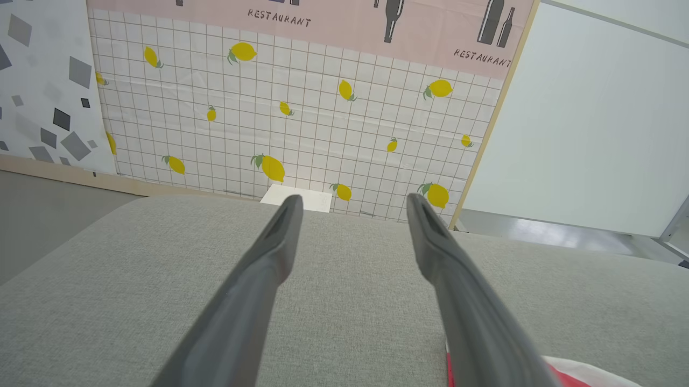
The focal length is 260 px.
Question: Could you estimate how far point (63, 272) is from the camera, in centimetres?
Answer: 25.2 cm

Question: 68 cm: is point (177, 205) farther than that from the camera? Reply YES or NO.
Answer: NO

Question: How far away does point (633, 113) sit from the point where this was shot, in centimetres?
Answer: 97.0 cm

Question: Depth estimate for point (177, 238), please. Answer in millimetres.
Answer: 315 mm

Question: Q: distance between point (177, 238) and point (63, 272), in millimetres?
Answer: 106 mm

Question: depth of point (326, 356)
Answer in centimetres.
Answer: 21.0 cm

